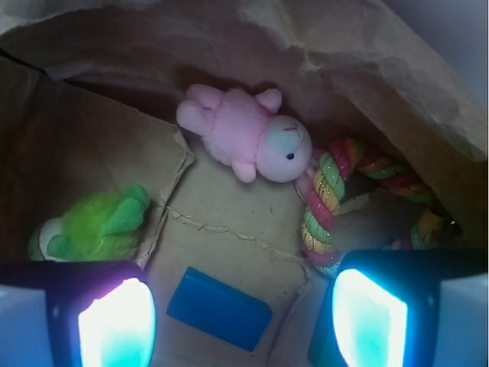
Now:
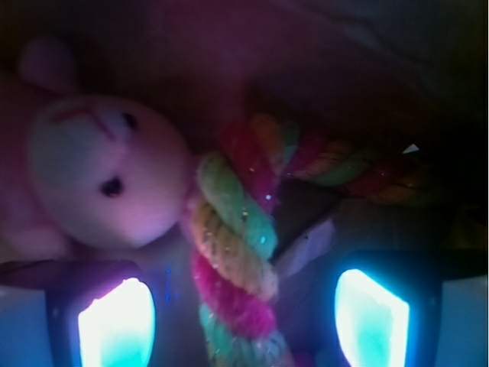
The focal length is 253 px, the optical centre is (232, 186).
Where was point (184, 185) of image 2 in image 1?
[309, 162]
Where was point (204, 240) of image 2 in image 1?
[320, 187]
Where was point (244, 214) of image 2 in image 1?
[336, 181]
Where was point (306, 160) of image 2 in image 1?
[364, 164]
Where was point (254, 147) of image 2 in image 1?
[346, 156]
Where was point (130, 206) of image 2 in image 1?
[290, 166]
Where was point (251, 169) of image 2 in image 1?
[343, 164]
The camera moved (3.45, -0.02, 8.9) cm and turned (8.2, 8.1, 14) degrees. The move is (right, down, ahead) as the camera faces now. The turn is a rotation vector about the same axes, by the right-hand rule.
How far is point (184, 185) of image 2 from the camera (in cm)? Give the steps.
In image 1: (309, 162)
Lens distortion: small
Corrected for the turn = (309, 162) rotated by (-8.2, -8.1, -14) degrees = (268, 185)
Parallax in x = 268 − 184 = 84 px
Pixels from centre = 268 − 232 = 36 px
Depth = (focal length × move right − pixels from centre × move ahead) / parallax = (253 × 3.45 − 36 × 8.9) / 84 = (872.85 − 320.4) / 84 = 552.45 / 84 = 6.6 cm
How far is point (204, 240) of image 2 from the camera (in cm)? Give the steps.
In image 1: (320, 187)
Lens distortion: small
Corrected for the turn = (320, 187) rotated by (-8.2, -8.1, -14) degrees = (284, 206)
Parallax in x = 284 − 204 = 80 px
Pixels from centre = 284 − 232 = 52 px
Depth = (focal length × move right − pixels from centre × move ahead) / parallax = (253 × 3.45 − 52 × 8.9) / 80 = (872.85 − 462.8) / 80 = 410.05 / 80 = 5.1 cm
